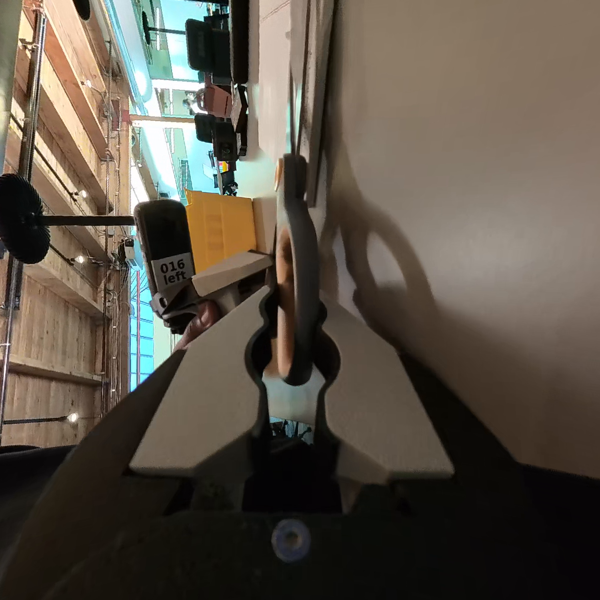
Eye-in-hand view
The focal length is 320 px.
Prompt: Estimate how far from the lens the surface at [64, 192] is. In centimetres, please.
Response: 481.3

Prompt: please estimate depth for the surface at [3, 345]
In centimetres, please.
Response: 315.9

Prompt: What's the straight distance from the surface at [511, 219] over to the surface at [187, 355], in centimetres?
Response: 8.5

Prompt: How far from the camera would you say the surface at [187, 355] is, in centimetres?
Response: 9.1

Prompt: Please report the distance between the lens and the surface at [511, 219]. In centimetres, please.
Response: 6.5

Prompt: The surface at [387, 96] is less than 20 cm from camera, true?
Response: Yep.

